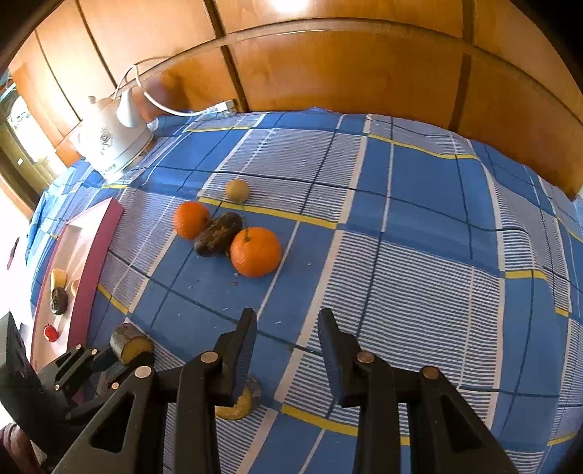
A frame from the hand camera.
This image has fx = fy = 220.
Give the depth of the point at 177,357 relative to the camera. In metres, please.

0.161 metres.

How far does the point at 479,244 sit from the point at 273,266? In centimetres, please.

20.1 centimetres.

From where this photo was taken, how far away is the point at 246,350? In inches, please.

3.5 inches.

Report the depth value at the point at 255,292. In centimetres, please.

18.1 centimetres.

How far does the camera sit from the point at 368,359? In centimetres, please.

7.8 centimetres.

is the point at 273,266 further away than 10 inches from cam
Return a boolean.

False

